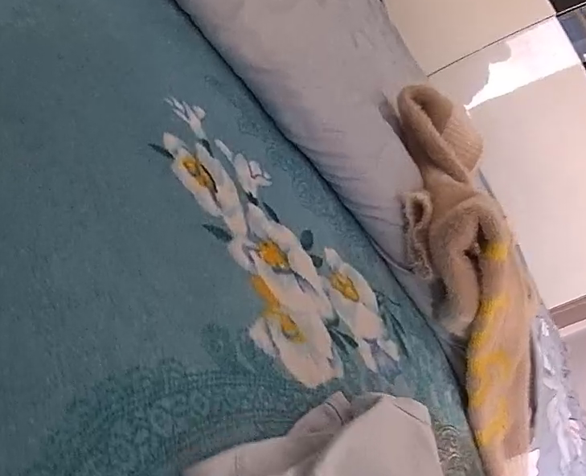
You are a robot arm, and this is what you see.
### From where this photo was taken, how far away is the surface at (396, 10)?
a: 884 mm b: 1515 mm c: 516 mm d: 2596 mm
b

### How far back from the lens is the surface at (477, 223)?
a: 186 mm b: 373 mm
b

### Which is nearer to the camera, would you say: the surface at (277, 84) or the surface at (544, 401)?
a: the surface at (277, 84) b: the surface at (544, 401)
a

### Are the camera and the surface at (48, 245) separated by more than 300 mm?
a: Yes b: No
b

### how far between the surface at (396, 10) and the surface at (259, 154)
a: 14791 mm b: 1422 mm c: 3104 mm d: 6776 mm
b

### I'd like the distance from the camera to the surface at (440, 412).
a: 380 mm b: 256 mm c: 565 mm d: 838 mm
a

